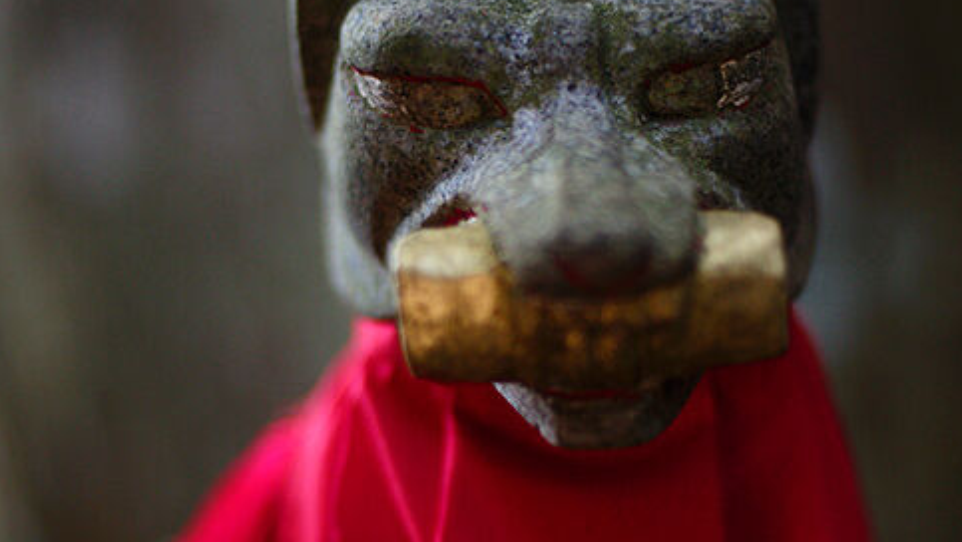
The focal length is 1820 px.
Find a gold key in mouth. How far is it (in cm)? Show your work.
Position in the image: (588, 333)
Edges: (401, 321), (783, 305)
Size in the image = √((783 − 401)² + (321 − 305)²) = 382 px
Physical size ≈ 11.4 cm
Distance from the camera = focal length × physical size / size in the image = 1820 × 11.4 / 382 = 54.3 cm
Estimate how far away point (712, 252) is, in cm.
54.1
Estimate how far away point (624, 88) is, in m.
0.582
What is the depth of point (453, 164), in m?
0.590
